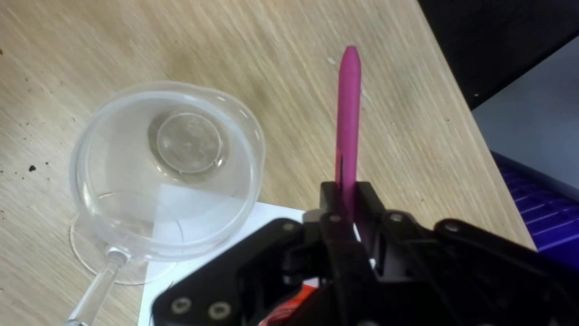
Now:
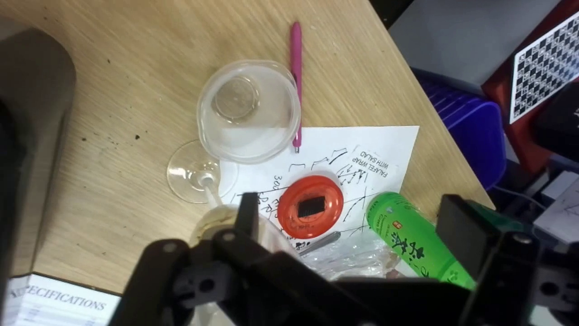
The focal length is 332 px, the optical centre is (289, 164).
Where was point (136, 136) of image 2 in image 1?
[31, 167]
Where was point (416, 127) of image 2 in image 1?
hidden
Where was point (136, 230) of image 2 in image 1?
[19, 299]
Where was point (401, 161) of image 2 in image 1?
hidden
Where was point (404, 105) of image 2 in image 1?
[473, 211]
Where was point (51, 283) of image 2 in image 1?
out of view
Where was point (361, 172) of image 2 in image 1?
hidden
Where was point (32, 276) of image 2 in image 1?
out of view
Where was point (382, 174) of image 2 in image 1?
hidden
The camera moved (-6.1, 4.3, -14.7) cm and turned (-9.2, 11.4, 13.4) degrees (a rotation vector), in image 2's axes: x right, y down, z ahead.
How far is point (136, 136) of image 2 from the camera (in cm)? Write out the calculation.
Same point in image 1: (31, 167)
Lens distortion: small
Corrected for the turn = (31, 167) rotated by (9.2, -11.4, -13.4) degrees = (-91, 190)
Disparity in x = -91 - 136 = -227 px
Pixels from centre = -91 - 289 = -380 px
Depth = (focal length * move right - pixels from centre * move ahead) / disparity = (332 * (-6.1) - (-380) * (-14.7)) / (-227) = (-2025.2 - 5586) / (-227) = -7611.2 / (-227) = 33.5 cm
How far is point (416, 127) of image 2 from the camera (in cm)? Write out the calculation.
Same point in image 1: hidden, so can't triangulate
Depth ~ 47.8 cm
